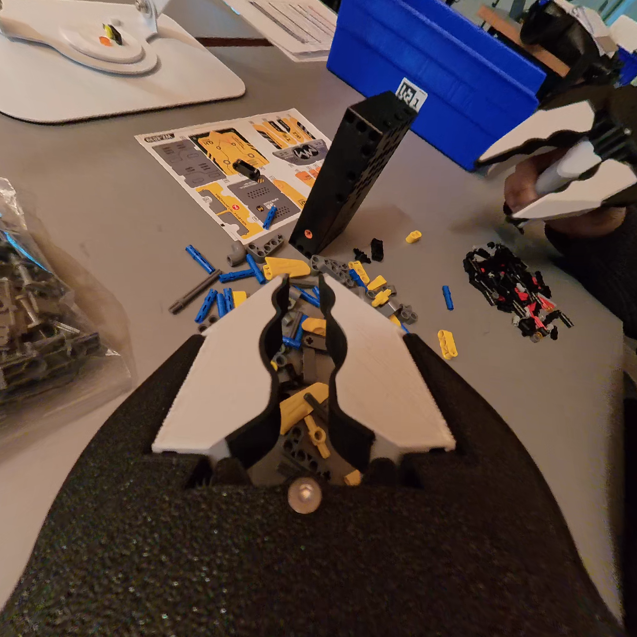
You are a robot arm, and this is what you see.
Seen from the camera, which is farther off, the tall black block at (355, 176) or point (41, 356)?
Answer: The tall black block at (355, 176).
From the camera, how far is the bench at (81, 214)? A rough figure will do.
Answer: About 177 millimeters.
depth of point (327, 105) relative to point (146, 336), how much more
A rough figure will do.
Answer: About 211 millimeters.
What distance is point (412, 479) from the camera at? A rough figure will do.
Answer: About 63 millimeters.
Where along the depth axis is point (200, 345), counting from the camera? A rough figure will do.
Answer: About 90 millimeters.
